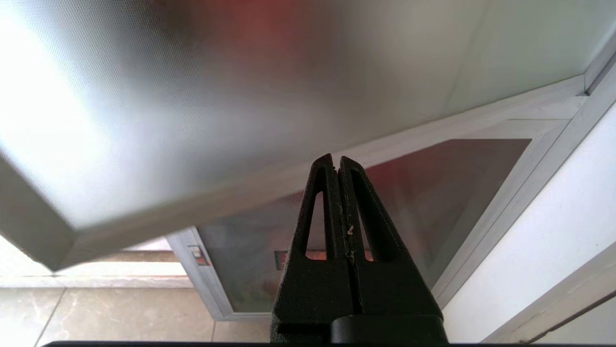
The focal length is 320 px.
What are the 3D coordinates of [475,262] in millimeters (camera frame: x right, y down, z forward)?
(380, 202, 703)

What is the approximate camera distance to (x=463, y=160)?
464 mm

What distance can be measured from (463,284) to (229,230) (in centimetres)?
59.7

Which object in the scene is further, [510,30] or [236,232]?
[236,232]

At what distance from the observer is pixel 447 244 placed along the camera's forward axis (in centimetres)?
64.2

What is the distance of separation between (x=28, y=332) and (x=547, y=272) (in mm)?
1375

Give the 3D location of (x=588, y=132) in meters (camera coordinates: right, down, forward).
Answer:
(0.387, -0.057, 0.426)

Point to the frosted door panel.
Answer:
(190, 96)

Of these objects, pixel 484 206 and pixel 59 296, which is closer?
pixel 484 206

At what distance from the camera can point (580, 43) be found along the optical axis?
34.8 centimetres

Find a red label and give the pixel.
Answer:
(280,260)

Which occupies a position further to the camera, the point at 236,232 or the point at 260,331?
the point at 260,331

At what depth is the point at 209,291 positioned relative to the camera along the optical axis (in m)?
0.77

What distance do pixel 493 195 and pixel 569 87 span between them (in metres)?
0.20

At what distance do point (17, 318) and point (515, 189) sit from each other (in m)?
1.41

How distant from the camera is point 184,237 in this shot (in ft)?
1.98

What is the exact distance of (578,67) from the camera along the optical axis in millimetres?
370

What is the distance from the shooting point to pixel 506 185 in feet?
1.66

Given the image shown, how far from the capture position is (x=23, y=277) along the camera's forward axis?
1.06m
